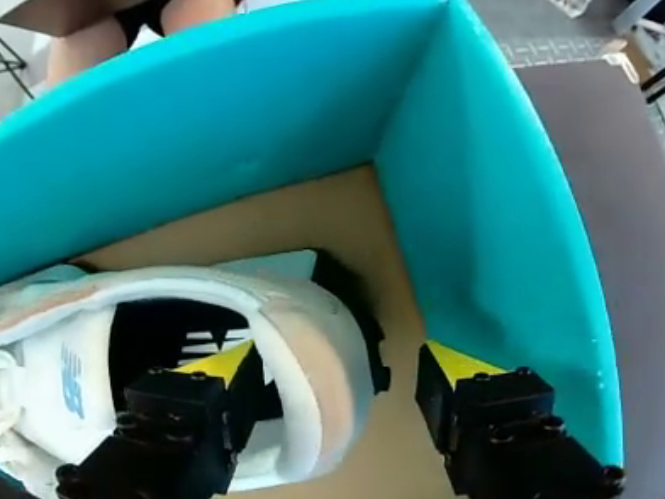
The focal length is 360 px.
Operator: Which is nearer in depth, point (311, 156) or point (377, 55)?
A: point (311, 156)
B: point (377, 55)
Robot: B
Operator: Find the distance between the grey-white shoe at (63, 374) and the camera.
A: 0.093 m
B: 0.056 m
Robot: A
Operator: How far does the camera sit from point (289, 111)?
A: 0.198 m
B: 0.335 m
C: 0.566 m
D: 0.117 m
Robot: D
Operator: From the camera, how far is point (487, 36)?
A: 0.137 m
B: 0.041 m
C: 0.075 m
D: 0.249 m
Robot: C
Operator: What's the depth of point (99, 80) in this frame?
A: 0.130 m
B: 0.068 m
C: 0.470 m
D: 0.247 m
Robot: B
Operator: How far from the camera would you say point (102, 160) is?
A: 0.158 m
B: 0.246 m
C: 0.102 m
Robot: C
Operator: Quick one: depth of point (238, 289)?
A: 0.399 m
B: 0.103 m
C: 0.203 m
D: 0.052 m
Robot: B
